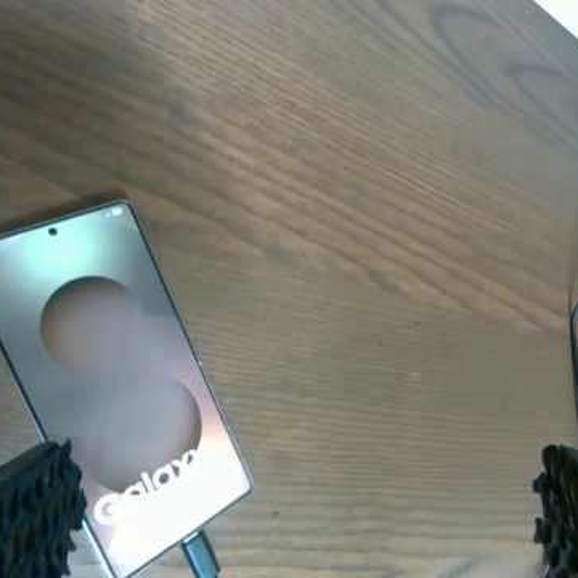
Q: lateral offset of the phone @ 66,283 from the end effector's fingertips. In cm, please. left 11.5 centimeters
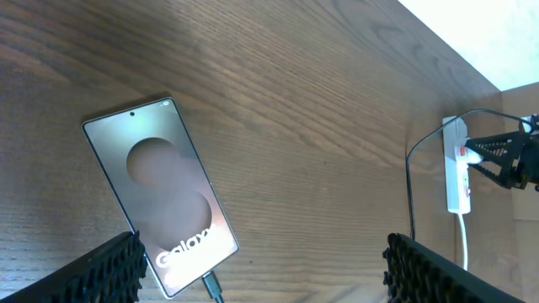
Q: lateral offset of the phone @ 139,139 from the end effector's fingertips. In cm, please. left 11.3 centimeters
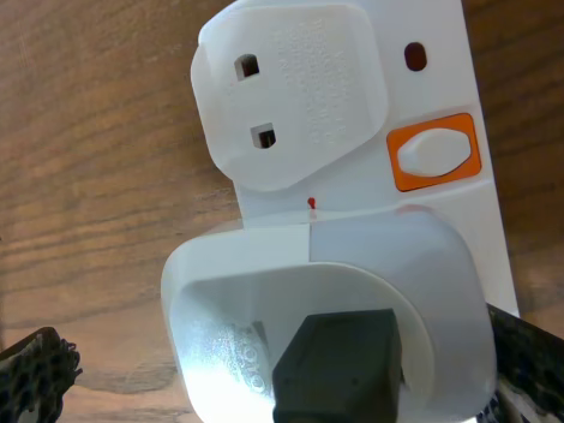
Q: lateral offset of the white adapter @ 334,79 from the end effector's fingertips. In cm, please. right 2.1 centimeters
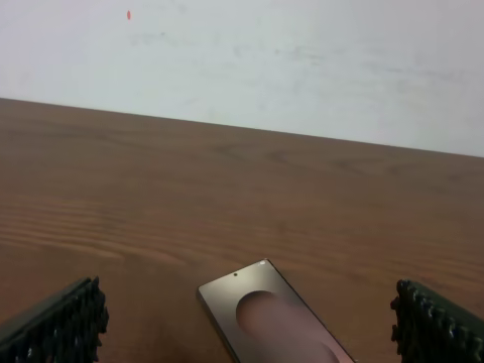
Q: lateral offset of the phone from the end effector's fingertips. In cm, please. right 1.2 centimeters
